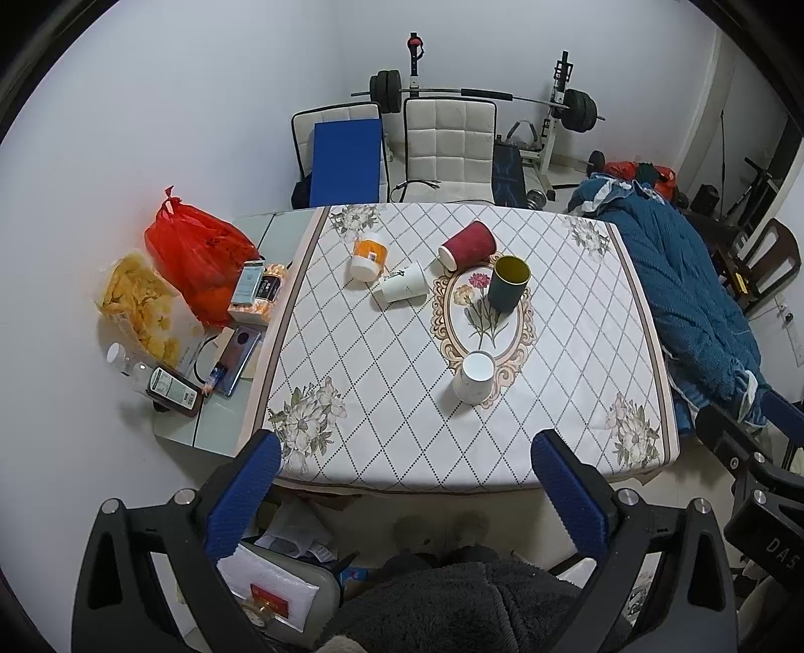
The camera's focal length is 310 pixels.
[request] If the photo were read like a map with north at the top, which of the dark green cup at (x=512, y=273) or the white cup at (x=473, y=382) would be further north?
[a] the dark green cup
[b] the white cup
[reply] a
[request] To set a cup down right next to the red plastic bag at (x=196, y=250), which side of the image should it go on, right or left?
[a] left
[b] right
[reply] a
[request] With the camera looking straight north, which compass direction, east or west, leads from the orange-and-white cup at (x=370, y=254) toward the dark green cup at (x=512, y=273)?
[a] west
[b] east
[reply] b
